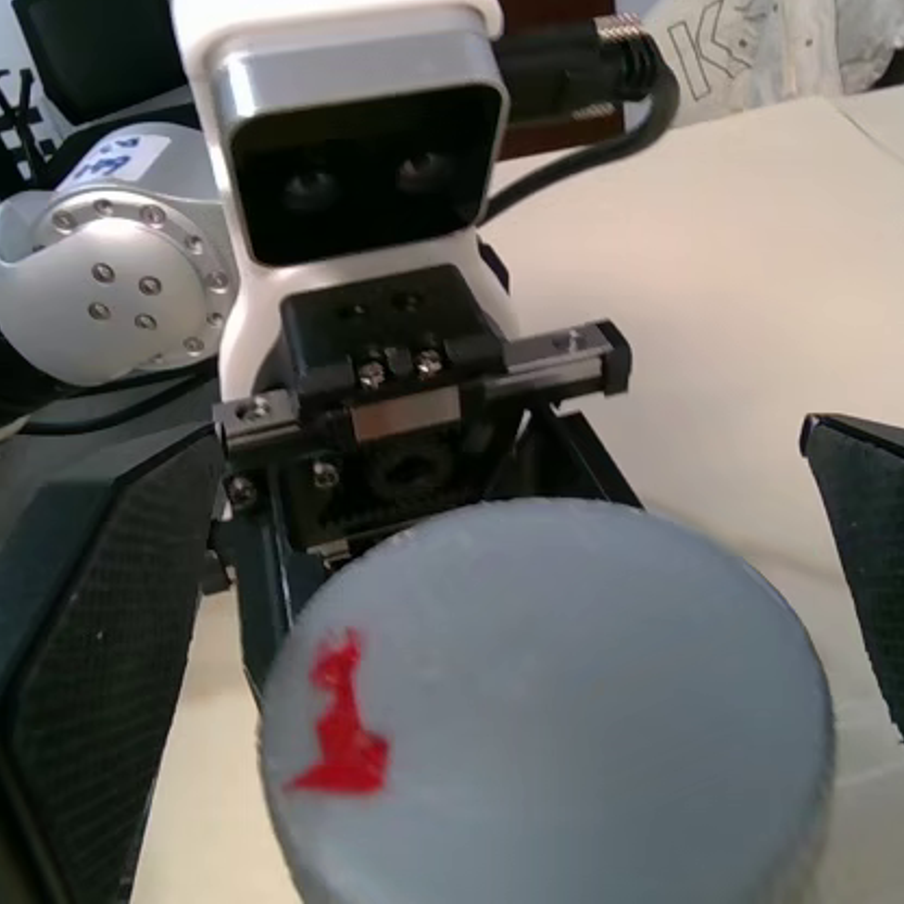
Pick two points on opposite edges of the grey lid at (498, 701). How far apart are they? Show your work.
Actual size: about 4.8 cm
Edge pixels: (264, 701), (829, 701)
Size in the image = 829 - 264 = 565 px
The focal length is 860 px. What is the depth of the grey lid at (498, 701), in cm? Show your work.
Distance = focal length * actual size / size in the image = 860 * 4.8 / 565 = 7.3 cm
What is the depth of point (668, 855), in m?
0.061
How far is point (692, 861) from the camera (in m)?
0.060
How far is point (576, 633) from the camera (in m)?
0.075
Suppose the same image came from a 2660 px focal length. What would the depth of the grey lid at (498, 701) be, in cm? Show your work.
Distance = focal length * actual size / size in the image = 2660 * 4.8 / 565 = 22.6 cm
